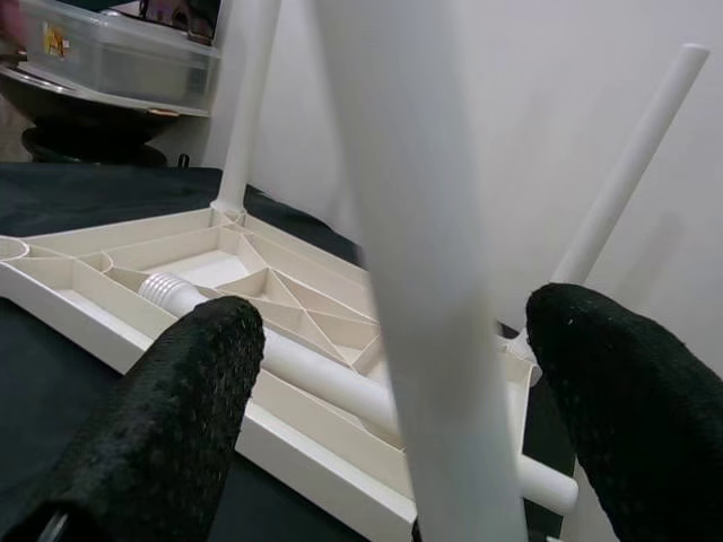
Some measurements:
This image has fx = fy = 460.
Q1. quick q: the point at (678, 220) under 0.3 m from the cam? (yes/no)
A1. No.

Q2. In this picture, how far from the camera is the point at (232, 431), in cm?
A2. Around 8.5 cm.

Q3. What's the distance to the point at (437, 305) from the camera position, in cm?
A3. Around 8.6 cm.

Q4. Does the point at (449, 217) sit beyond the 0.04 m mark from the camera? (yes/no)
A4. Yes.

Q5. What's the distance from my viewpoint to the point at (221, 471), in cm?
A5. Around 7.8 cm.

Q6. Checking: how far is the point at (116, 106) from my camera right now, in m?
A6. Around 0.806 m.

